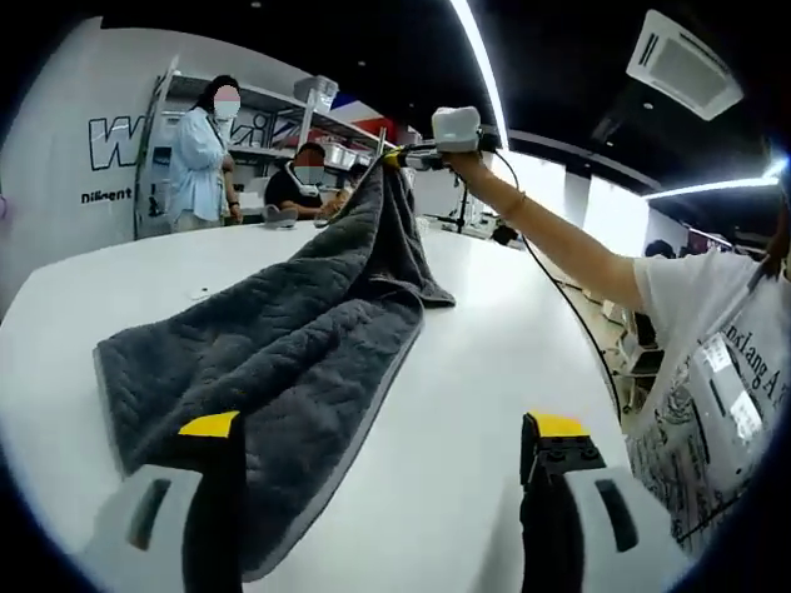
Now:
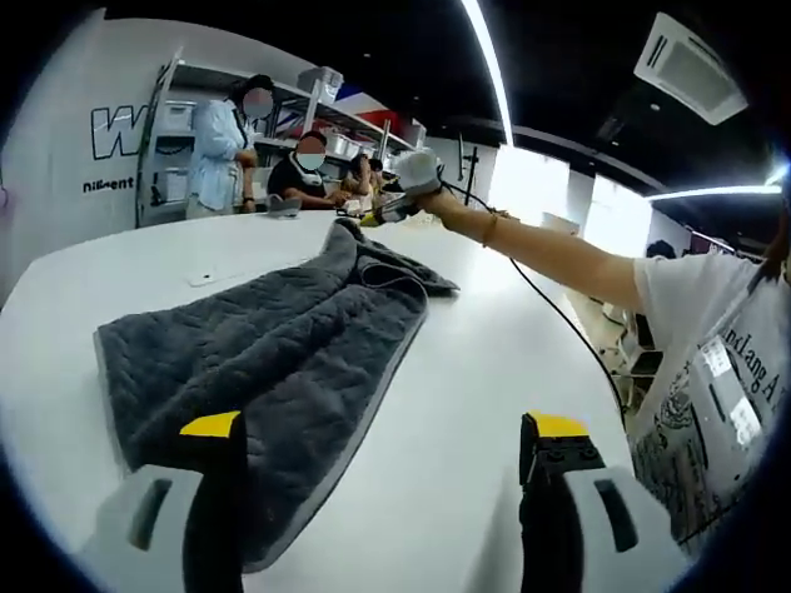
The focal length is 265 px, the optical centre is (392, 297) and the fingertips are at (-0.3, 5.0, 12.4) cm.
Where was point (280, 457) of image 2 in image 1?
[275, 473]
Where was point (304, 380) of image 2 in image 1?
[299, 396]
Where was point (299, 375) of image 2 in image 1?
[294, 391]
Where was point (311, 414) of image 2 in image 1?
[305, 430]
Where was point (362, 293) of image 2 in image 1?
[358, 306]
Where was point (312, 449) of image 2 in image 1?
[306, 465]
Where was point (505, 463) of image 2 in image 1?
[505, 474]
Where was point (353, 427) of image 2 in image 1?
[347, 441]
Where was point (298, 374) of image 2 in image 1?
[293, 390]
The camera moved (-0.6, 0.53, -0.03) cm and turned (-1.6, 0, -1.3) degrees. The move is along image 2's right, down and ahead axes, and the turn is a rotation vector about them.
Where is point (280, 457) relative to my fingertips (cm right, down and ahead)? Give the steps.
Match in image 1: (275, 473)
Lens distortion: too large to triangulate
Estimated depth ≈ 12.5 cm
Right of the camera ≈ -6.6 cm
Down from the camera ≈ 9.5 cm
From the fingertips = (right, down, depth) − fingertips = (-6.6, 9.5, 12.5) − (-0.3, 5.0, 12.4) = (-6.3, 4.5, 0.1) cm
Between the fingers? no
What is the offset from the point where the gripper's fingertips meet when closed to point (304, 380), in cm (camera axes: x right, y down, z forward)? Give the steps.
Match in image 1: (299, 396)
Lens distortion: small
With the camera's turn undone = (299, 396) rotated by (1.6, 0, 1.3) degrees = (298, 386)
Shift in x = 298 − 304 = -6 px, too small to triangulate
Estimated depth ≈ 18.8 cm
Right of the camera ≈ -6.7 cm
Down from the camera ≈ 6.4 cm
From the fingertips = (right, down, depth) − fingertips = (-6.7, 6.4, 18.8) − (-0.3, 5.0, 12.4) = (-6.4, 1.4, 6.4) cm
Between the fingers? no
